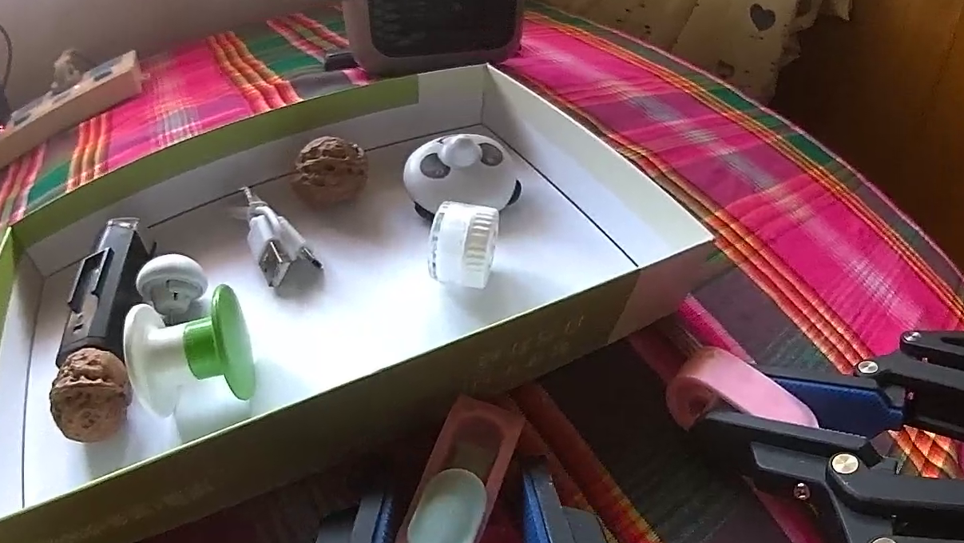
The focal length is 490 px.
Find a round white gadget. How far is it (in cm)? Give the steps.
Position in the image: (465, 233)
Opposite edges: (455, 284), (468, 203)
Apparent size = √((468 - 455)² + (284 - 203)²) = 82 px
Physical size ≈ 2.6 cm
Distance = focal length · physical size / apparent size = 490 · 2.6 / 82 = 15.5 cm
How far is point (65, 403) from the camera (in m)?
0.11
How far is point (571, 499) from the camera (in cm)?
12.6
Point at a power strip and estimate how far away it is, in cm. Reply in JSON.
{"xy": [114, 81], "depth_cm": 28.2}
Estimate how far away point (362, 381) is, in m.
0.10
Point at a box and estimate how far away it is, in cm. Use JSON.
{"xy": [362, 348], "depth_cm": 15.2}
